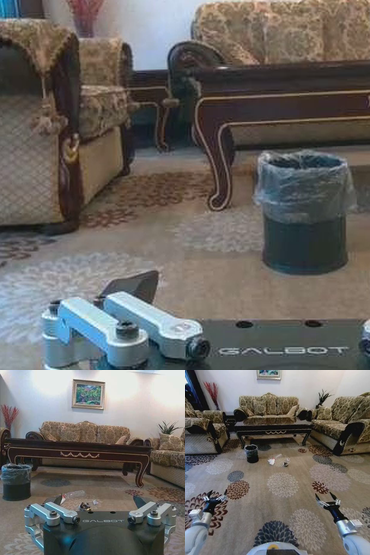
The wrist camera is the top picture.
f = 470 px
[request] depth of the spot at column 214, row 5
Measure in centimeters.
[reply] 328.5 cm
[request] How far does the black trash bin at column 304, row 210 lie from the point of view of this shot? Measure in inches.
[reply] 43.5 in
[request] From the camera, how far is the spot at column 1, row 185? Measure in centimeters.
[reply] 155.4 cm
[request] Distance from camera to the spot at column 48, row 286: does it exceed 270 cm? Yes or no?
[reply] no
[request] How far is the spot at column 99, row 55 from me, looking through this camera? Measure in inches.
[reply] 88.5 in
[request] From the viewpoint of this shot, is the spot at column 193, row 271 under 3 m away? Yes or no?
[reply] yes
